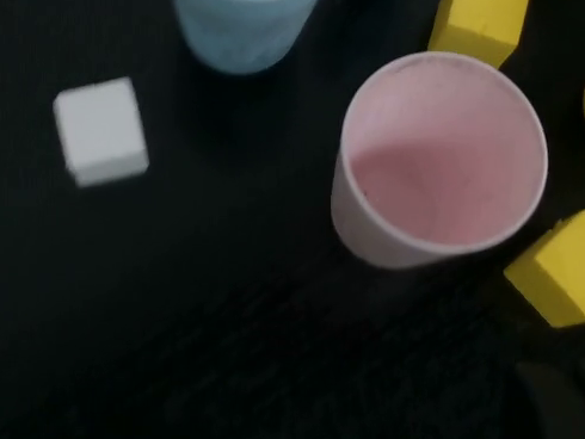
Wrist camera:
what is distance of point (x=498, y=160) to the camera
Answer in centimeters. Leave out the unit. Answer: 32.5
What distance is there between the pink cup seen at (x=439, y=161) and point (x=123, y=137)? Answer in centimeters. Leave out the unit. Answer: 15.7
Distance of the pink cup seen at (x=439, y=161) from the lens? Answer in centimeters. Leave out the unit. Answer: 36.9
